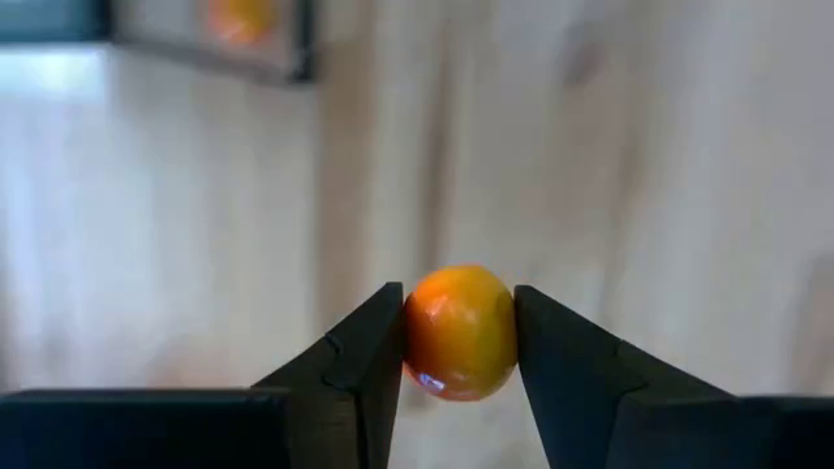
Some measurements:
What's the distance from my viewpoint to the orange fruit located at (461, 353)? ~9 centimetres
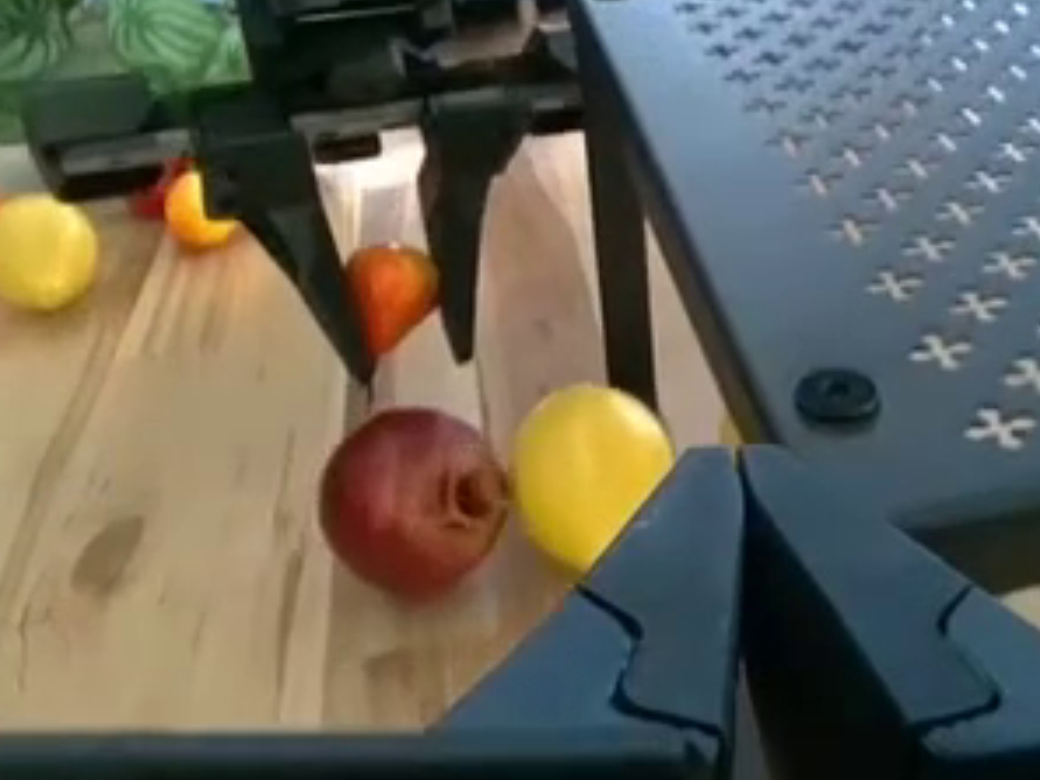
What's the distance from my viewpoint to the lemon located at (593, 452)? ~29 centimetres
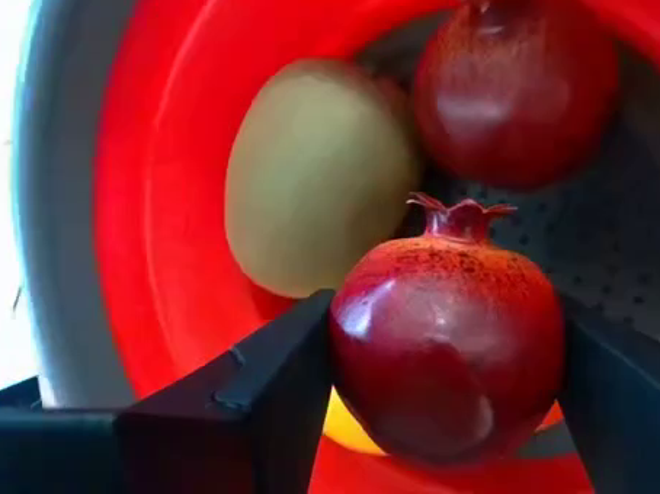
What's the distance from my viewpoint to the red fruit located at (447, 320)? ~8 centimetres
